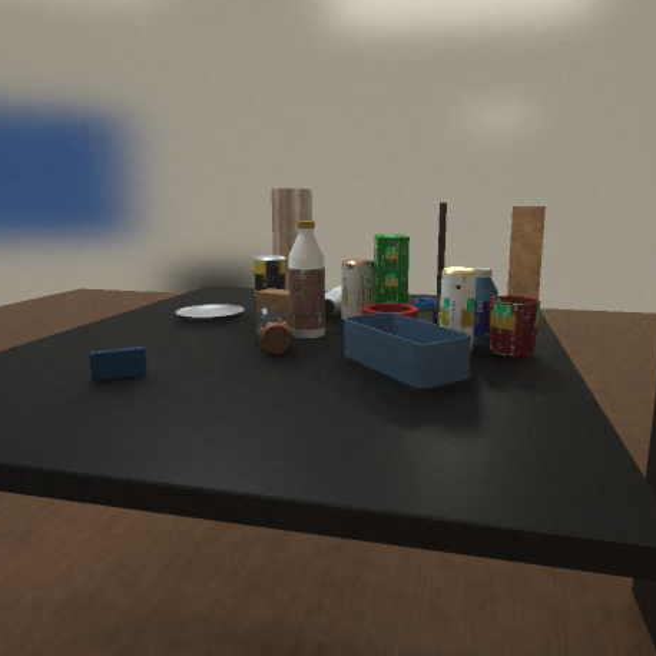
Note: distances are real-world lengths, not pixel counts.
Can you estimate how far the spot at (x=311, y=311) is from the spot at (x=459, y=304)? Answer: 26.3 centimetres.
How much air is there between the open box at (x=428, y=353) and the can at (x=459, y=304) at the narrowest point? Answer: 4.3 centimetres.
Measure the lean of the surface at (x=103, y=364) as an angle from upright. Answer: 0 deg.
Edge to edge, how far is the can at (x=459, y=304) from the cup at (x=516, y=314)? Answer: 2.8 centimetres.
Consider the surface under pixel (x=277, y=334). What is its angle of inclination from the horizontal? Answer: 89 deg.
